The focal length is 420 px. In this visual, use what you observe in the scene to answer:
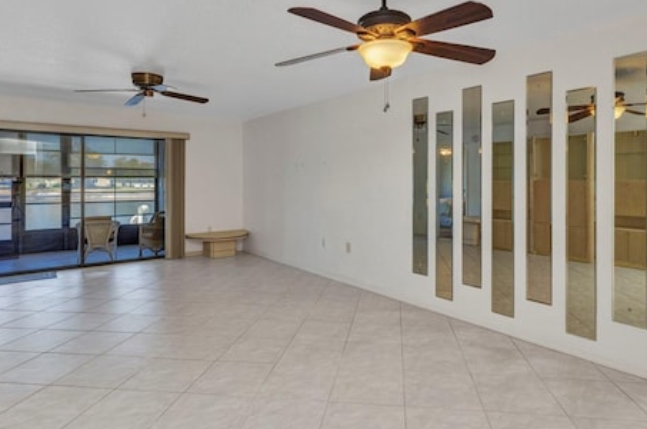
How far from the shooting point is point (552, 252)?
3329 mm

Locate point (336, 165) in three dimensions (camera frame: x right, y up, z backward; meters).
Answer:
(0.20, 0.69, -5.83)

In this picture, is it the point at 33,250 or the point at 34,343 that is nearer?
the point at 34,343

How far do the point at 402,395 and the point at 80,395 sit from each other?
2.06 meters

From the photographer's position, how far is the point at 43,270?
22.0 feet

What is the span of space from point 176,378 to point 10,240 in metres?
5.60

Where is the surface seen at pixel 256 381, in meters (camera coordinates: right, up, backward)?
(-0.45, -1.14, -2.95)

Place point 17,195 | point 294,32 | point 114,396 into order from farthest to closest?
1. point 17,195
2. point 294,32
3. point 114,396

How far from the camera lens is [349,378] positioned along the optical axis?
117 inches

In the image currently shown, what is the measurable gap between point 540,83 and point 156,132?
19.9 ft

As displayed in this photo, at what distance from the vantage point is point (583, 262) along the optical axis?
124 inches

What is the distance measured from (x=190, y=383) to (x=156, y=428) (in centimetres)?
52

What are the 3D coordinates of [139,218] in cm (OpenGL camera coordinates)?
(-329, -5, -779)

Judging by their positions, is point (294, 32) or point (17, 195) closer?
point (294, 32)

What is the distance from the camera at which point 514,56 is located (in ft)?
11.6

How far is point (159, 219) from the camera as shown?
25.6 ft

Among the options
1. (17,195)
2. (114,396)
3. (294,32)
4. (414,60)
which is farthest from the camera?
(17,195)

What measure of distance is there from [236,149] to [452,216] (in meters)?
5.12

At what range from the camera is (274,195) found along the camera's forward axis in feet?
23.9

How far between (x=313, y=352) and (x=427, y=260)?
5.73 ft

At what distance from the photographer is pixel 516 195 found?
3568 mm

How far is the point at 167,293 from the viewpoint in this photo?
17.6ft

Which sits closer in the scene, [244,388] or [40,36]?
[244,388]
